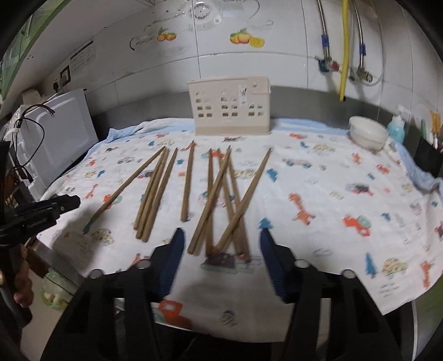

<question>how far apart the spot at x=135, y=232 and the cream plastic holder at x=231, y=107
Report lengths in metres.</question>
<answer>0.328</answer>
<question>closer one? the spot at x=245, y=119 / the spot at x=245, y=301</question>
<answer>spot at x=245, y=301</answer>
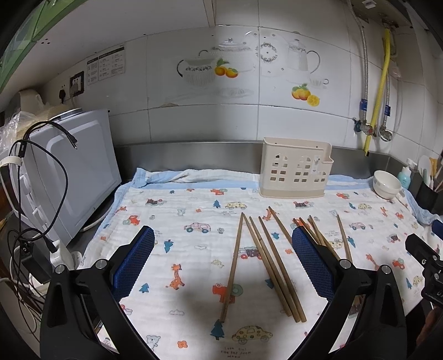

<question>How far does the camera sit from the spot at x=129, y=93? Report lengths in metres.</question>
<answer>0.427</answer>
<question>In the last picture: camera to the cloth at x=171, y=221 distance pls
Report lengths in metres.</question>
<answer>0.351</answer>
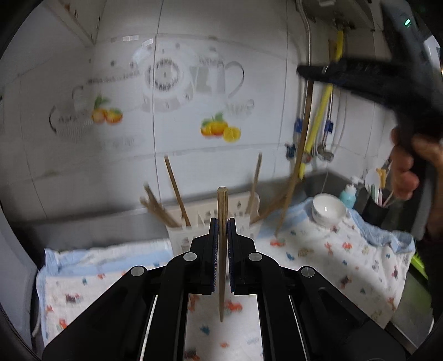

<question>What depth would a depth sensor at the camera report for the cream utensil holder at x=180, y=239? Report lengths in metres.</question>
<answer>0.274</answer>
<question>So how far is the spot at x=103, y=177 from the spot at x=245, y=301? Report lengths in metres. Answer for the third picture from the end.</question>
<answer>0.365</answer>
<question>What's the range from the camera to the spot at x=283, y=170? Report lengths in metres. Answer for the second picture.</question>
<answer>0.397</answer>
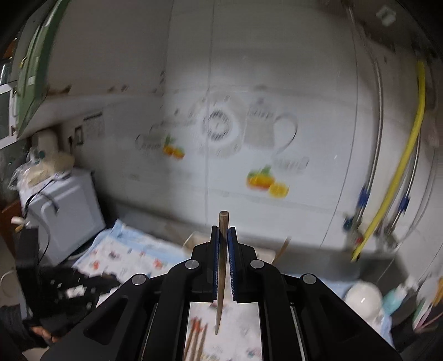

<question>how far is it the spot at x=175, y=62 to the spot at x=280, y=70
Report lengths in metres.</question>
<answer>0.252</answer>
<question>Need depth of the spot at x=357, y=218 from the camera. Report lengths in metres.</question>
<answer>0.301</answer>
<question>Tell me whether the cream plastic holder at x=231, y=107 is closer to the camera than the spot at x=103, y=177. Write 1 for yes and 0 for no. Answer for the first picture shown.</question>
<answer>0</answer>
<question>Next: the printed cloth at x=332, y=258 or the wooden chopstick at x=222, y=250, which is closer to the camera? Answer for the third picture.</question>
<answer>wooden chopstick</answer>
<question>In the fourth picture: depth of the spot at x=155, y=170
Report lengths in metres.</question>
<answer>0.469</answer>
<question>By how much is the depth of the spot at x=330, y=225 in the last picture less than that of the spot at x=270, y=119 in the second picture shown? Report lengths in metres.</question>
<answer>0.109</answer>
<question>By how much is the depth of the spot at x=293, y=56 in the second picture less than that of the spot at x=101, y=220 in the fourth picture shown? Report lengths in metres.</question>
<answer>0.178</answer>
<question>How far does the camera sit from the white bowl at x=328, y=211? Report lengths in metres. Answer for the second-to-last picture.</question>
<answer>0.511</answer>
